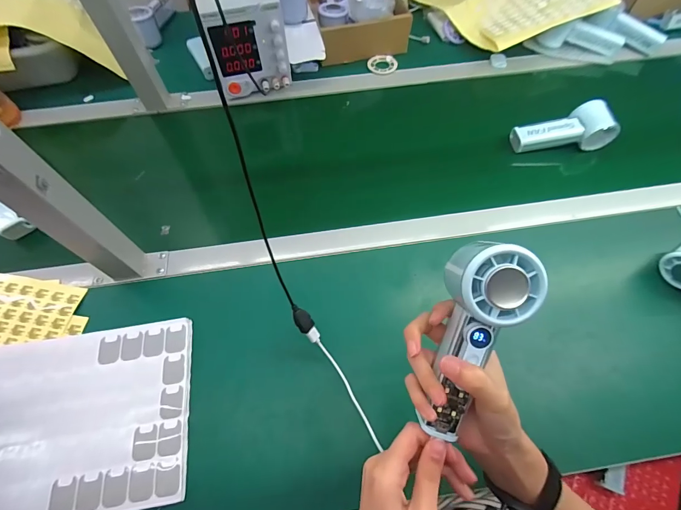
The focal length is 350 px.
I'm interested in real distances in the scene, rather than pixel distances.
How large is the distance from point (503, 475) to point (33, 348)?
54.7 cm

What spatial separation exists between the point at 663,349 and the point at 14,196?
0.75m

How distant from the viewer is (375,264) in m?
0.49

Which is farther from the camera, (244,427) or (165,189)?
(165,189)

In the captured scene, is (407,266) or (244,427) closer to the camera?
(244,427)

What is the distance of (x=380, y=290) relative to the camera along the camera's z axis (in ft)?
1.60

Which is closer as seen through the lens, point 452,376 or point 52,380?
point 452,376

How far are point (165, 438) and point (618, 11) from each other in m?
1.07

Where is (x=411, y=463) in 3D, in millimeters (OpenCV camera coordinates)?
(54, 159, 263)

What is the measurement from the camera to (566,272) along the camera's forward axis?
1.538 feet

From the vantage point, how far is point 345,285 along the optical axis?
1.595 feet

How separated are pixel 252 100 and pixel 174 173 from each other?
1.967ft

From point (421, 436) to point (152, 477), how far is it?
29.4 cm

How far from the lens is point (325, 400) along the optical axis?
39.6 cm

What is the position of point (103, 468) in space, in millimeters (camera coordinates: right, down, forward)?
(-251, 227, 366)

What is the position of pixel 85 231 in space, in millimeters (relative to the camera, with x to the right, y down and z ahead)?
(-282, -26, 381)

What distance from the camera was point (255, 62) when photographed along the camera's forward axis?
1.967ft

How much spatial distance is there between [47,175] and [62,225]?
0.190 ft

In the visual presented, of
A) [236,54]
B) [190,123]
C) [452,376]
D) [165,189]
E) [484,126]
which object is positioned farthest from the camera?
[165,189]

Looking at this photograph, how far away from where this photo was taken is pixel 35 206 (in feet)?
1.07

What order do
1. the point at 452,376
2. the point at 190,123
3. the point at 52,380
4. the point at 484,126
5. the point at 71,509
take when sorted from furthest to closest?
1. the point at 484,126
2. the point at 190,123
3. the point at 52,380
4. the point at 71,509
5. the point at 452,376

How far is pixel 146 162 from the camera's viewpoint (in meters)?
1.04

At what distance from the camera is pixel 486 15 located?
713mm
